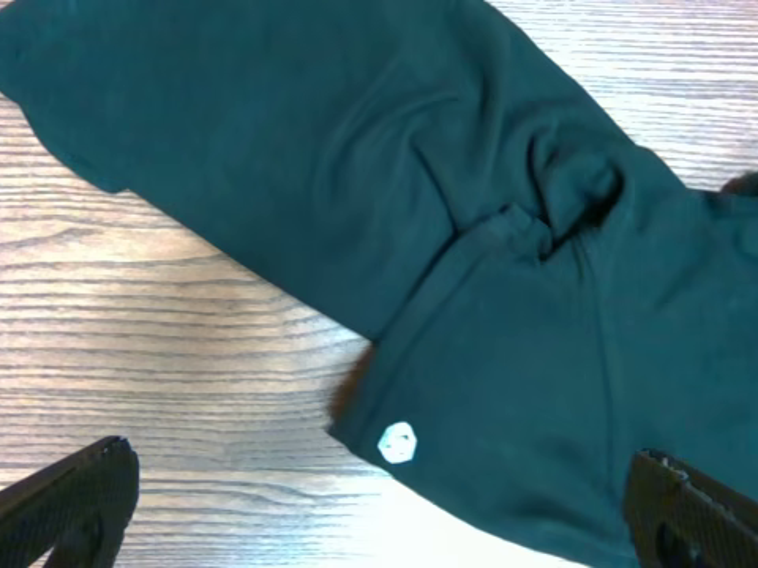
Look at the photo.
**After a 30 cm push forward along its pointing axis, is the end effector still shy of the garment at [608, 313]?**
nope

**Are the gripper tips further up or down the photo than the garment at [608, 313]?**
down

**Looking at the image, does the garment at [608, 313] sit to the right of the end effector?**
yep

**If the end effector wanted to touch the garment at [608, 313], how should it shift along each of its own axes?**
12.1 cm to the right / 6.2 cm down / 17.0 cm forward

